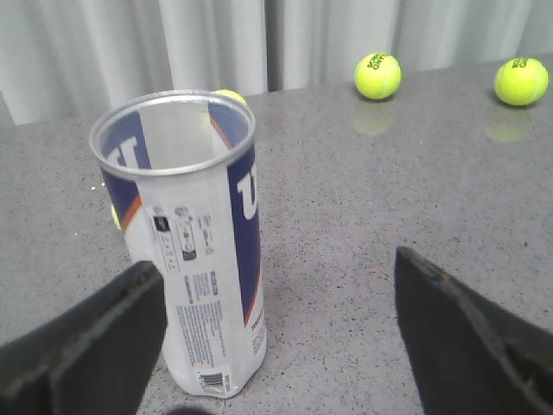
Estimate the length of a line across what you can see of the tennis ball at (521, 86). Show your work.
True size ≈ 6.6 cm
Edges: (521, 57), (521, 105)
Size in the image = 105 − 57 = 48 px
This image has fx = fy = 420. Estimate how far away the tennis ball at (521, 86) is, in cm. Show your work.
Distance from the camera = focal length × true size / size in the image = 420 × 6.6 / 48 = 57.8 cm
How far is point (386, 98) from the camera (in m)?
0.653
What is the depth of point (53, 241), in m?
0.434
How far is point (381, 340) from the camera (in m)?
0.340
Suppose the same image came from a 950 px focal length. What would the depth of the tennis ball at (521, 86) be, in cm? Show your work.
Distance from the camera = focal length × true size / size in the image = 950 × 6.6 / 48 = 130.6 cm
